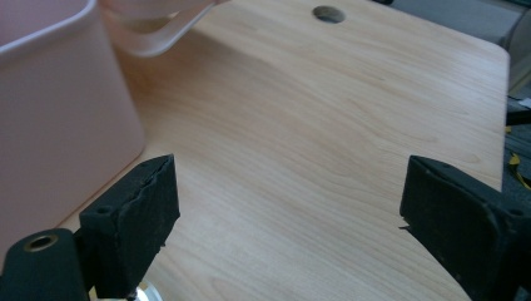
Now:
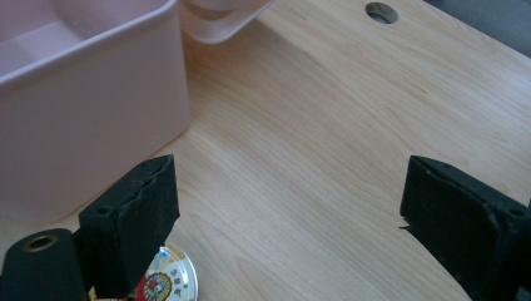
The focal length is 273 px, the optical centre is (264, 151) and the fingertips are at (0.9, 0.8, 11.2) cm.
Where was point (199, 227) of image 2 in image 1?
[166, 252]
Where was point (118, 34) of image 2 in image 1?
[31, 43]
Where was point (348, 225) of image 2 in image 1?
[327, 222]
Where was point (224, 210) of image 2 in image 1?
[192, 228]
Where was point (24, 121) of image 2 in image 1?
out of view
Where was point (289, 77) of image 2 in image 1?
[246, 84]
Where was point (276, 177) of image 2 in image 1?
[243, 185]
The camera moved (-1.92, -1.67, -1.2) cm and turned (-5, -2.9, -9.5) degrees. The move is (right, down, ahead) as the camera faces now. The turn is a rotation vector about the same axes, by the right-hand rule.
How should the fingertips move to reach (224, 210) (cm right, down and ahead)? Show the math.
In image 1: (192, 228)
Lens distortion: small
Without the rotation = (192, 228) rotated by (5, 2.9, 9.5) degrees = (198, 191)
Shift in x = 198 − 224 = -26 px
Pixels from centre = 198 − 264 = -66 px
Depth = (focal length × move right − pixels from centre × move ahead) / shift = (273 × (-1.92) − (-66) × (-1.2)) / (-26) = (-524.16 − 79.2) / (-26) = -603.36 / (-26) = 23.2 cm
Right of the camera = (x − centre x) × depth / focal length = (224 − 264) × 23.2 / 273 = -3.4 cm
Down from the camera = (y − centre y) × depth / focal length = (210 − 151) × 23.2 / 273 = 5.0 cm
From the fingertips = (right, down, depth) − fingertips = (-3.4, 5.0, 23.2) − (0.9, 0.8, 11.2) = (-4.3, 4.2, 12.0) cm
Between the fingers? no
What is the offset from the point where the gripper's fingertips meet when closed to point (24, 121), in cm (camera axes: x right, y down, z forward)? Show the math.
In image 1: out of view, so can't triangulate
Estimated depth ≈ 12.9 cm
Right of the camera ≈ -11.5 cm
Down from the camera ≈ -1.4 cm
From the fingertips = (right, down, depth) − fingertips = (-11.5, -1.4, 12.9) − (0.9, 0.8, 11.2) = (-12.4, -2.2, 1.7) cm
Between the fingers? no
